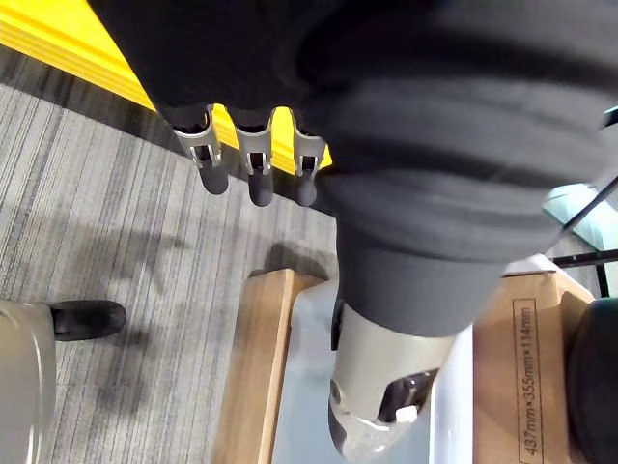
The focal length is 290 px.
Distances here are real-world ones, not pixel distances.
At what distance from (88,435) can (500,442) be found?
597mm

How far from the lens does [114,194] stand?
56.6 centimetres

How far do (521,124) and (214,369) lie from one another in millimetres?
670

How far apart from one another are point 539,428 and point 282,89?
28.2 cm

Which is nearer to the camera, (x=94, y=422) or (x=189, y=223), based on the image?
(x=94, y=422)

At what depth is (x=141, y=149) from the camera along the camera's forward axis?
610 mm

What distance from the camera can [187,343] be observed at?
1.919ft

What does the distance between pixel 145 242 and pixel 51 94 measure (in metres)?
0.32

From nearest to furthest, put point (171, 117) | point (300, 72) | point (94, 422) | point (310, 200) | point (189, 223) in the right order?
point (300, 72) < point (171, 117) < point (310, 200) < point (94, 422) < point (189, 223)

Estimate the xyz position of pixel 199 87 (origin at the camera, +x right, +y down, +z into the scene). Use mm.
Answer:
(-32, -42, 79)

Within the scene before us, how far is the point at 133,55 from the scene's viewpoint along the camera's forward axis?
0.07 m

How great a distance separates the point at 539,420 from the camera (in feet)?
0.70

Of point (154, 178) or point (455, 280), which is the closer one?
point (455, 280)

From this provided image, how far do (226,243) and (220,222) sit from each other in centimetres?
4.9

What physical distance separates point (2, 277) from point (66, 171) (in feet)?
0.67

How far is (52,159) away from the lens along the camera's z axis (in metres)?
0.52

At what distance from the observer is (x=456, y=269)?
0.06 meters

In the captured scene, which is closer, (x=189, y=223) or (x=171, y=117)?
(x=171, y=117)

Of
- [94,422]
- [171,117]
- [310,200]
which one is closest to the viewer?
[171,117]

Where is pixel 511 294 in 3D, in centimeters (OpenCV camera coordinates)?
(17.0, 4.6, 25.2)

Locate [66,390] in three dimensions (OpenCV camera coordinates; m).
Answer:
(-0.406, 0.243, 0.471)

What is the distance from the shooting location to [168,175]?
63.0 centimetres

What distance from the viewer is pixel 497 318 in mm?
254
